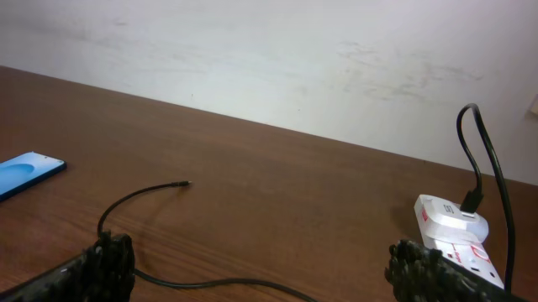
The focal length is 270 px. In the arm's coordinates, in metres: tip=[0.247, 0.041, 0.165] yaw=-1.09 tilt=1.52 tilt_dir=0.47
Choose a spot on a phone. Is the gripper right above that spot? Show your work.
Phone: at (32, 167)
Spot straight below the gripper: below the image
Gap right in the image ≈ -0.319 m
Gap up in the image ≈ 0.261 m
Image right, in the arm's axes = (cos(yaw), sin(yaw)) = (cos(-1.09), sin(-1.09)) = (0.462, -0.887)
Image up, in the arm's axes = (-sin(yaw), cos(yaw)) = (0.887, 0.462)
Move = gap right × image right + gap up × image up = -0.319 × (0.462, -0.887) + 0.261 × (0.887, 0.462) = (0.084, 0.404) m
Target = tip + move = (0.247, 0.041) + (0.084, 0.404) = (0.331, 0.445) m
Length of the move = √(0.084² + 0.404²) = 0.413 m
Lined up (within 0.02 m)? 0.413 ≥ 0.02, so no
